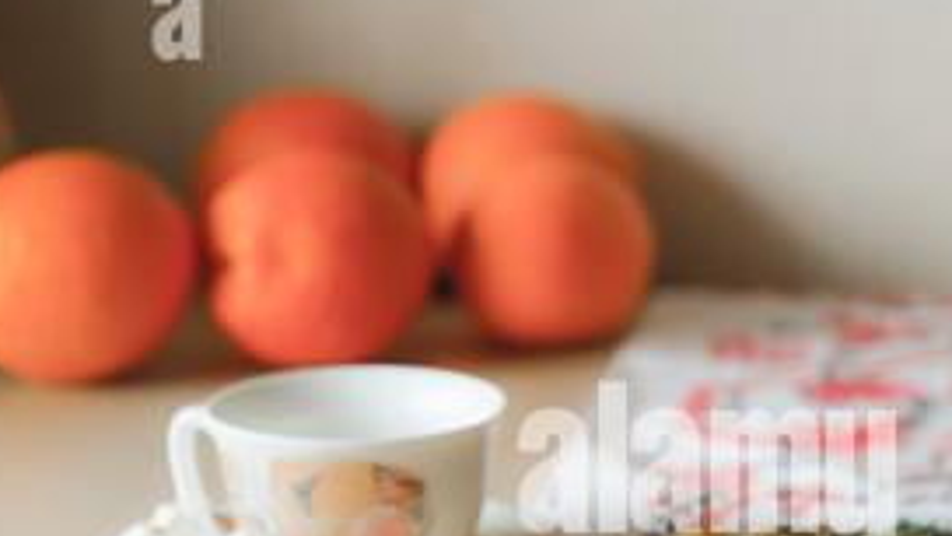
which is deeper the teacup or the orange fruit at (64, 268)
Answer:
the orange fruit
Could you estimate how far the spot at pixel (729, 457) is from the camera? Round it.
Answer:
approx. 1.2 m
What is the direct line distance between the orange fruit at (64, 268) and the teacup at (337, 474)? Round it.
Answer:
approx. 0.3 m
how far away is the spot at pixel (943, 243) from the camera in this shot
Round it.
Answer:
approx. 1.4 m
